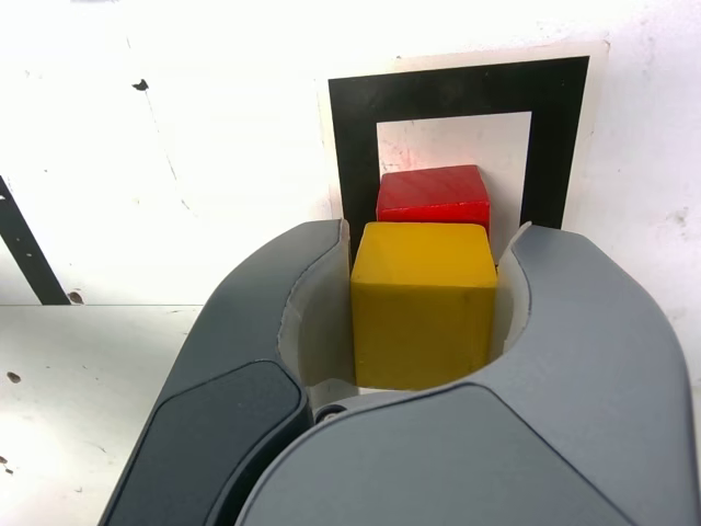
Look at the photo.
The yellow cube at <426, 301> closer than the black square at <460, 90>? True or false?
True.
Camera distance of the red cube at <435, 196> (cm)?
Roughly 15.8 centimeters from the viewpoint.
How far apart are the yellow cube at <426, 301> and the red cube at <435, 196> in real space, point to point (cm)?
It's about 5.4 centimeters.
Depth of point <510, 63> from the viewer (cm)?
It's roughly 15.9 centimeters from the lens.
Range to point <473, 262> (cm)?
That's 12.5 centimeters.
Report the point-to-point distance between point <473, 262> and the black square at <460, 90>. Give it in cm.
My estimate is 7.9 centimeters.
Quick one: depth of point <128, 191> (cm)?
Its depth is about 20.6 centimeters.
